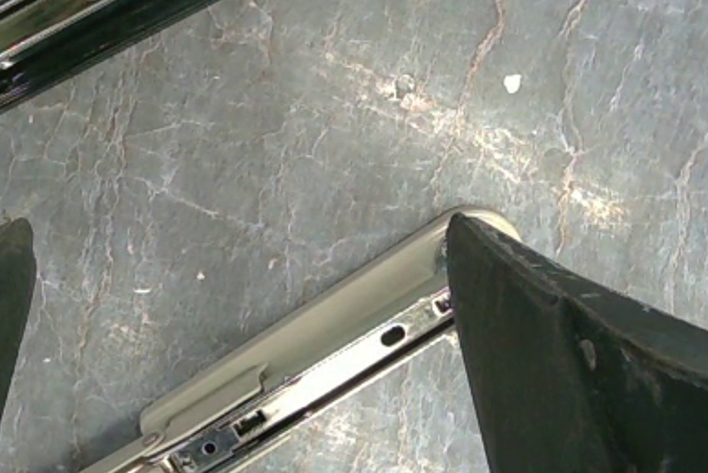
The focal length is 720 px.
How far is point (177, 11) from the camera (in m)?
0.255
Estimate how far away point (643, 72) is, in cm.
27.1
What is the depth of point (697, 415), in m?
0.066
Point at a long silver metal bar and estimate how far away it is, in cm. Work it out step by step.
Pixel: (380, 316)
Opposite edges: (213, 365), (269, 450)
Apparent size = sqrt((269 - 213)^2 + (450 - 365)^2) = 102 px
Actual size ≈ 3.6 cm
Distance from the camera = focal length * actual size / apparent size = 720 * 3.6 / 102 = 25.4 cm
